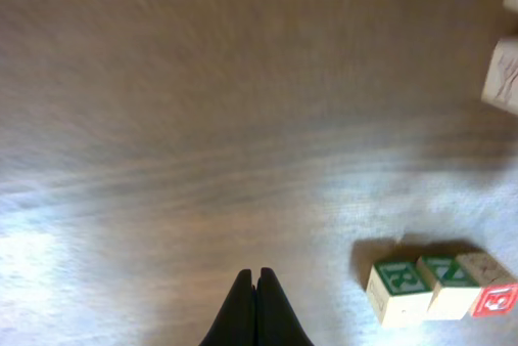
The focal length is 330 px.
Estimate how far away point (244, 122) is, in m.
0.173
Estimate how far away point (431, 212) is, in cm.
21.9
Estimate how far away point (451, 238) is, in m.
0.233
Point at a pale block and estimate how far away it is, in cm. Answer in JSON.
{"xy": [399, 294], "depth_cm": 21.2}
